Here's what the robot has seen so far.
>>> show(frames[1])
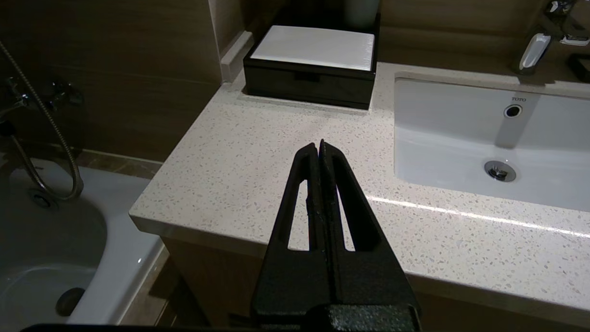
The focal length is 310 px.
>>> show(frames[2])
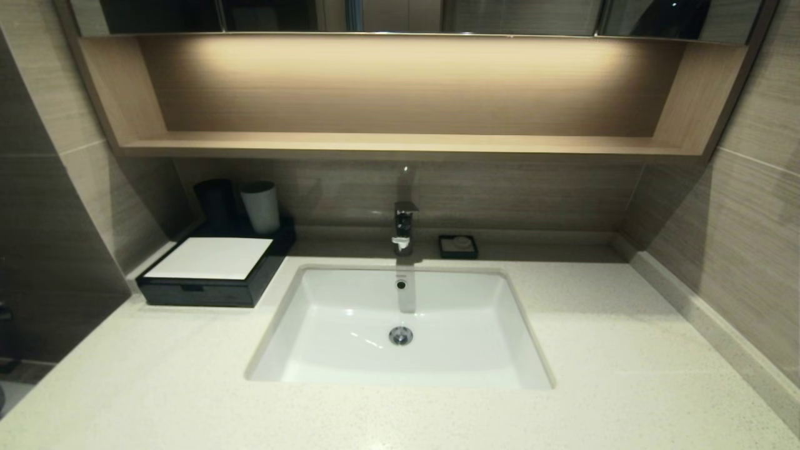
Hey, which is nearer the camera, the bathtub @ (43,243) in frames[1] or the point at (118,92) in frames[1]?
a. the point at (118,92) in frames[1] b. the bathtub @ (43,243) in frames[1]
a.
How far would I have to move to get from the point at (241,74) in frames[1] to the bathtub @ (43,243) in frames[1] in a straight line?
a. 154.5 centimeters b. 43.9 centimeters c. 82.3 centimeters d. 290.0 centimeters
c.
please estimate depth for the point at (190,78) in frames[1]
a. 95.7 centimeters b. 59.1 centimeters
b.
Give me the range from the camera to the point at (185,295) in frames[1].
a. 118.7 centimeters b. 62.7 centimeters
b.
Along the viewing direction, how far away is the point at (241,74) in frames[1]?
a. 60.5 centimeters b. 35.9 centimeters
a.
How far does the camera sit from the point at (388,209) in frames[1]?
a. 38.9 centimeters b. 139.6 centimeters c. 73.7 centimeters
a.
